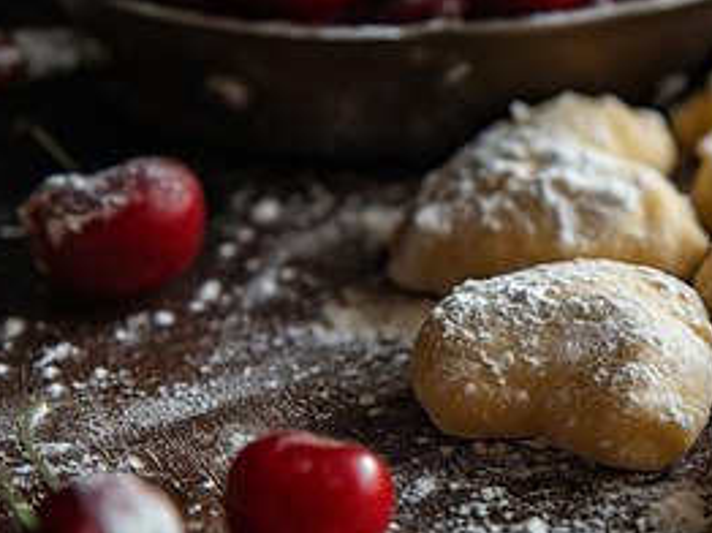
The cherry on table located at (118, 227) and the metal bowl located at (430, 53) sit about 5.4 cm from each other.
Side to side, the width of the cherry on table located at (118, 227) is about 2.5 cm.
